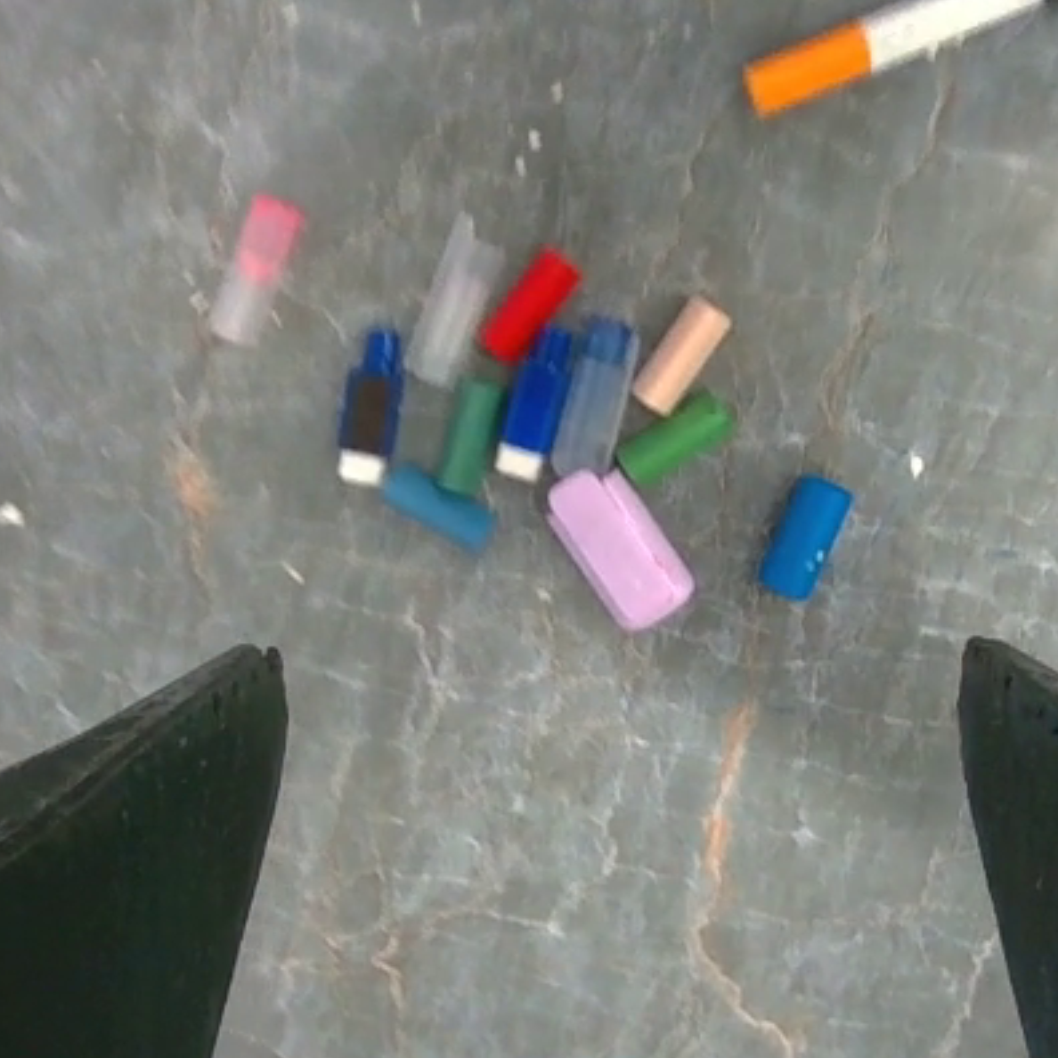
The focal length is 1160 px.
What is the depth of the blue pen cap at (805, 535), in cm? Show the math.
Physical size: about 3.2 cm
Edges: (780, 595), (828, 482)
Apparent size = sqrt((828 - 780)^2 + (595 - 482)^2) = 123 px
Depth = focal length * physical size / apparent size = 1160 * 3.2 / 123 = 30.2 cm
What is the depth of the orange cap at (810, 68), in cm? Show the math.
Physical size: about 3.1 cm
Edges: (748, 94), (867, 45)
Apparent size = sqrt((867 - 748)^2 + (94 - 45)^2) = 129 px
Depth = focal length * physical size / apparent size = 1160 * 3.1 / 129 = 27.9 cm
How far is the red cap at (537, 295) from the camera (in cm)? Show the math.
Physical size: about 3.1 cm
Edges: (492, 356), (564, 259)
Apparent size = sqrt((564 - 492)^2 + (356 - 259)^2) = 121 px
Depth = focal length * physical size / apparent size = 1160 * 3.1 / 121 = 29.7 cm
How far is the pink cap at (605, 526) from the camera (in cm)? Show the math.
Physical size: about 4.4 cm
Edges: (571, 477), (667, 615)
Apparent size = sqrt((667 - 571)^2 + (615 - 477)^2) = 168 px
Depth = focal length * physical size / apparent size = 1160 * 4.4 / 168 = 30.4 cm
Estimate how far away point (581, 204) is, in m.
0.303
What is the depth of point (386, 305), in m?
0.312
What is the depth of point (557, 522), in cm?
30.5
